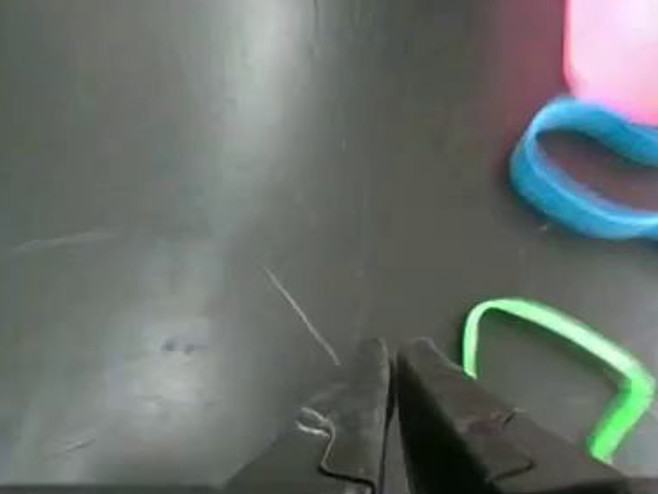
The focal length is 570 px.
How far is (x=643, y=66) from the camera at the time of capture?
0.214 m

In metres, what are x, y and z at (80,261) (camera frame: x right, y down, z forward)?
(-0.077, 0.005, 0.180)

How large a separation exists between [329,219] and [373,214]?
0.015m

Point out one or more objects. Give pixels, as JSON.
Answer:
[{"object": "green rubber band", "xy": [563, 329]}]

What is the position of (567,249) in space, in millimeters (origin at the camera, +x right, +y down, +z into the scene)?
(82, 1, 196)

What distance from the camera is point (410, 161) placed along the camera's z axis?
0.201 meters

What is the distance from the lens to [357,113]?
0.204 metres

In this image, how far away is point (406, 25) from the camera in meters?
0.217

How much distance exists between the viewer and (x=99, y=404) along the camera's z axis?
168mm

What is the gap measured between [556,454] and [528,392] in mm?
126

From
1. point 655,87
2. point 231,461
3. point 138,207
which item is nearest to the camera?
point 231,461

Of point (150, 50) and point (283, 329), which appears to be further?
point (150, 50)

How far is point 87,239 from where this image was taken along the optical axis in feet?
0.599

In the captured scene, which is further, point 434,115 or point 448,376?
point 434,115

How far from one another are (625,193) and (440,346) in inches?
3.58

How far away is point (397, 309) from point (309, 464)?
0.127 metres

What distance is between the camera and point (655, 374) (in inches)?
7.28

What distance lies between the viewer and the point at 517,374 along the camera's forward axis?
0.181m
